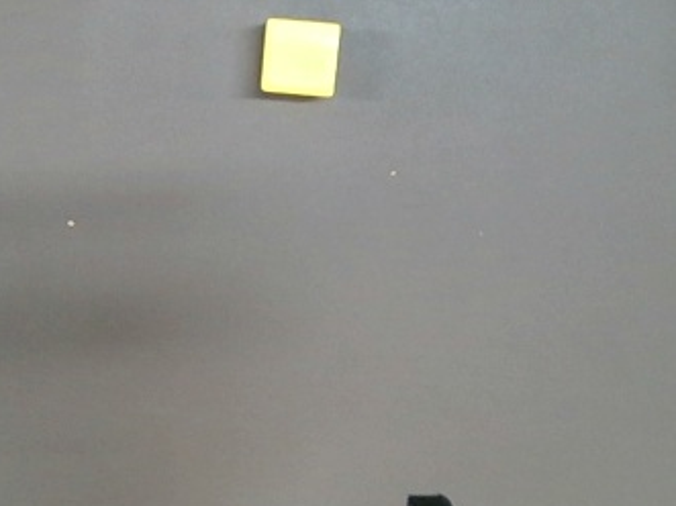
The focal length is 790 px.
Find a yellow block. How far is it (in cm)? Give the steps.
Location: (301, 47)
Opposite edges: (296, 95), (303, 20)
Size in pixels = √((303 - 296)² + (95 - 20)²) = 75 px
True size ≈ 5.0 cm
Depth = focal length × true size / size in pixels = 790 × 5.0 / 75 = 52.7 cm
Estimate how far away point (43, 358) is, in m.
0.627
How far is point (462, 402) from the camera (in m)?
0.626
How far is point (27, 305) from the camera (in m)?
0.620
